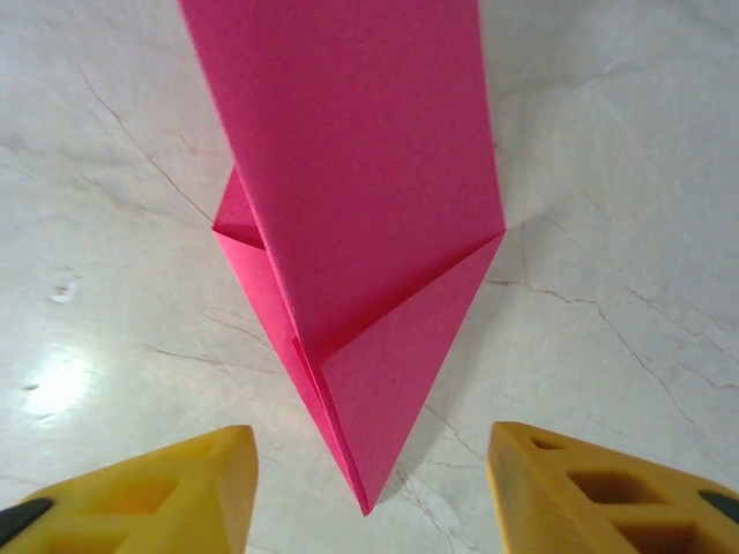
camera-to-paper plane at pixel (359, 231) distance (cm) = 13.2
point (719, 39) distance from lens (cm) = 18.2
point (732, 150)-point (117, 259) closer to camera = point (117, 259)
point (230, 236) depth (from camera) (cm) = 15.6
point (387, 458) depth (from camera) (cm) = 18.2
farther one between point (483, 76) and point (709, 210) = point (709, 210)
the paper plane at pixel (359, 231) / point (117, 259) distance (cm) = 8.4
